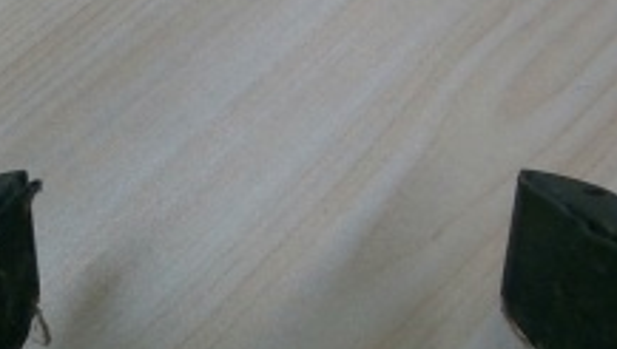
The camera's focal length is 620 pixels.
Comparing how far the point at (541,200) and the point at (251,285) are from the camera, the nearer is the point at (541,200).
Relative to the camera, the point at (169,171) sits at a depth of 13 cm.
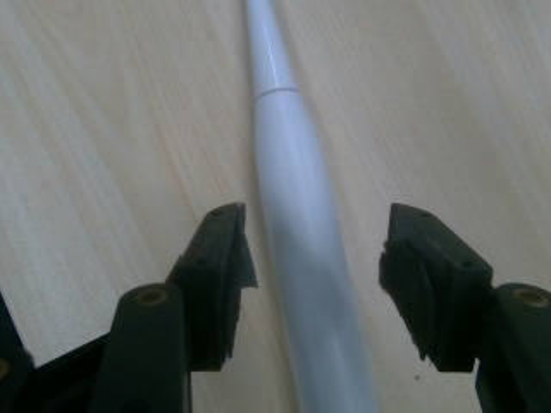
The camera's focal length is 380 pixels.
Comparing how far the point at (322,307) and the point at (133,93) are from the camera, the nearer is the point at (322,307).
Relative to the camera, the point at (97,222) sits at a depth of 14 cm.
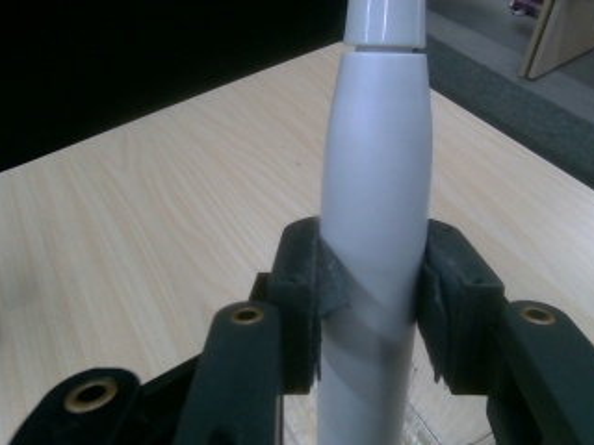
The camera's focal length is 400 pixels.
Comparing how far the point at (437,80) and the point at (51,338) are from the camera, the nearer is the point at (51,338).
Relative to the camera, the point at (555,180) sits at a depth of 37 cm.
